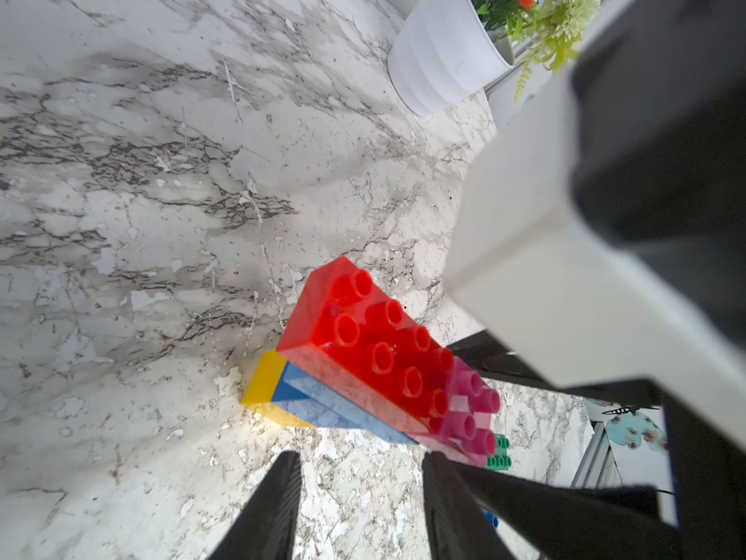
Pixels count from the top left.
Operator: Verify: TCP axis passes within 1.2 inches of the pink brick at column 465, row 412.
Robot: nope
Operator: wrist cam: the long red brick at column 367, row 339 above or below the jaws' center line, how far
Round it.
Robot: up: 1 inch
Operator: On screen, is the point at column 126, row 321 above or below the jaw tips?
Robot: above
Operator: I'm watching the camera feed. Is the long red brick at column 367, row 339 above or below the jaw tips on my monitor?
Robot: above
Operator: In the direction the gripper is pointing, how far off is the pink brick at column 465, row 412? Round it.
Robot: about 1 inch
